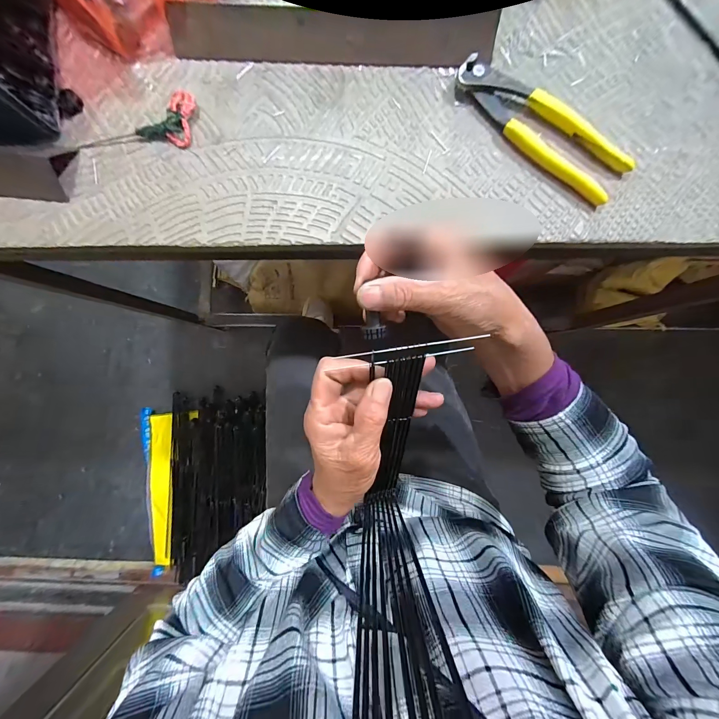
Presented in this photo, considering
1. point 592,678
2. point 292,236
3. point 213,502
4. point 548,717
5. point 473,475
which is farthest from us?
point 213,502

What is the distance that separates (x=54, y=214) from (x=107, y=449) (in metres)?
1.108

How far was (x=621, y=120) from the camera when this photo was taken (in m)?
0.282

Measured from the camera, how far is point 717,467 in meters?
1.070

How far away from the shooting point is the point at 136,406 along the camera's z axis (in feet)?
3.606

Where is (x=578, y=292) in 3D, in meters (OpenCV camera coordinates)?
(0.672, -0.205, 0.965)

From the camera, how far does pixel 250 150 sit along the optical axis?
28.5 centimetres

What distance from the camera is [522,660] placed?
0.171 metres

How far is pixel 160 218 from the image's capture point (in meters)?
0.283

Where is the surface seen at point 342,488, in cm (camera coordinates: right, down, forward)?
(-1.2, 9.0, 22.0)

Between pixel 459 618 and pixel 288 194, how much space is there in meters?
0.346

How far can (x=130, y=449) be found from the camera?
1.111 m

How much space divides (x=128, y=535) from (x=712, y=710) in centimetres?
143.8

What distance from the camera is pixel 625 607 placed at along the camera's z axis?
0.197 m

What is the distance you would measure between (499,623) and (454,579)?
0.036 meters

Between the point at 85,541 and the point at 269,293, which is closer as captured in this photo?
the point at 269,293

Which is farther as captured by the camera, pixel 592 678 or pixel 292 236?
pixel 292 236

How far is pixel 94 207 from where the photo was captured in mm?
286

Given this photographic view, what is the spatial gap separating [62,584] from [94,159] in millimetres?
1520

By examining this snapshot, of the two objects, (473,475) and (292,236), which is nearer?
(292,236)

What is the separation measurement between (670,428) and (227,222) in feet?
5.142

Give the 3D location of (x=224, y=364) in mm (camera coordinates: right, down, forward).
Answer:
(-467, 17, 1085)

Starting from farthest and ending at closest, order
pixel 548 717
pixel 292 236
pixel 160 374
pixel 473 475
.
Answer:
1. pixel 160 374
2. pixel 473 475
3. pixel 292 236
4. pixel 548 717
